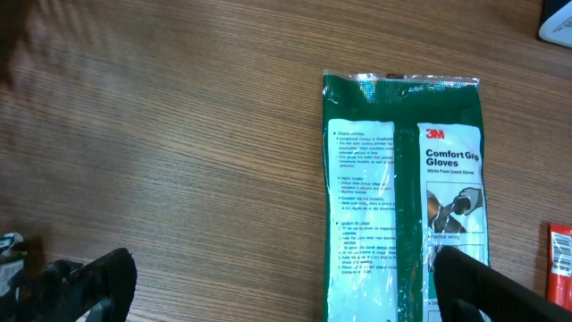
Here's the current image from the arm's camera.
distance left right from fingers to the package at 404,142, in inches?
3.7 inches to the right.
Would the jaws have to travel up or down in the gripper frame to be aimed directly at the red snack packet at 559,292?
Down.
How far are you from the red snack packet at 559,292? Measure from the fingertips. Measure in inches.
10.4 inches.
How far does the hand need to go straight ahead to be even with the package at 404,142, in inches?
5.6 inches.
